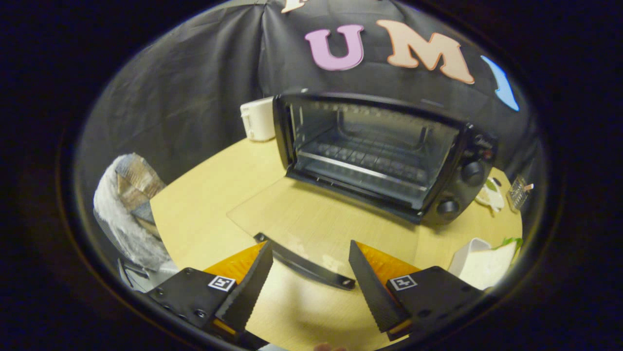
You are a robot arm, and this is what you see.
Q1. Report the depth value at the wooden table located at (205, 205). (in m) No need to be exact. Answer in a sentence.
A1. The camera is separated from the wooden table located at (205, 205) by 0.29 m.

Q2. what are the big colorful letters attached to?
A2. the dark curtain-like backdrop

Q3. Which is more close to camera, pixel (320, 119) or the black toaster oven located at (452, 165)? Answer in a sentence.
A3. Between pixel (320, 119) and the black toaster oven located at (452, 165), the lens is nearest to the black toaster oven located at (452, 165).

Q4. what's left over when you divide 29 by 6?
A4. a remainder of 5

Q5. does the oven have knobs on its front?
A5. yes, it does

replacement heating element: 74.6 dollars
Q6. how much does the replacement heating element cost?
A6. it costs 74.6 dollars.

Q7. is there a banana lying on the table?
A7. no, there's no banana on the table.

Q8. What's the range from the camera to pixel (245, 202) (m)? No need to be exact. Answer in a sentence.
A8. By my estimate, pixel (245, 202) is 0.29 m from the camera.

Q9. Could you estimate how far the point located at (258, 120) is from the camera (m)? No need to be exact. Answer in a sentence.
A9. The photo places the point located at (258, 120) at a depth of 0.43 m.

